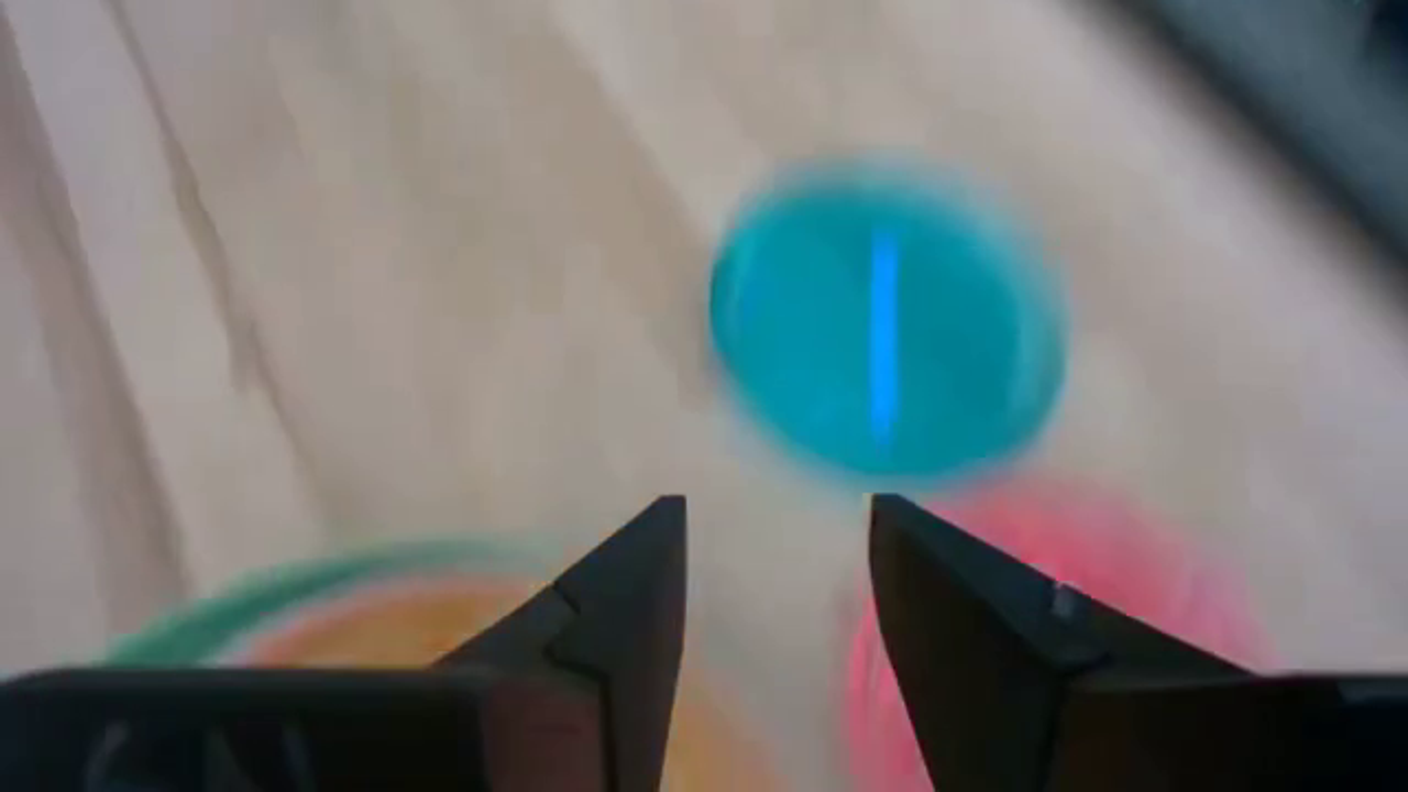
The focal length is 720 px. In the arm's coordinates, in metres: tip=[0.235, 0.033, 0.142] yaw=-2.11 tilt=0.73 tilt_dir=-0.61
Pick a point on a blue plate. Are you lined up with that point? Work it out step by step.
Blue plate: at (887, 320)
Going straight down, the gripper lands at: (707, 611)
Error right in the picture ≈ 0.080 m
Error up in the picture ≈ 0.125 m
Picture right, in the arm's axes = (cos(yaw), sin(yaw)) = (cos(-2.11), sin(-2.11)) = (-0.513, -0.858)
Picture up, in the arm's axes = (-sin(yaw), cos(yaw)) = (0.858, -0.513)
Move = error right × picture right + error up × picture up = 0.080 × (-0.513, -0.858) + 0.125 × (0.858, -0.513) = (0.066, -0.133) m
Target = tip + move = (0.235, 0.033) + (0.066, -0.133) = (0.301, -0.100) m
Length of the move = √(0.066² + (-0.133)²) = 0.148 m
Lined up (within 0.02 m)? 0.148 ≥ 0.02, so no
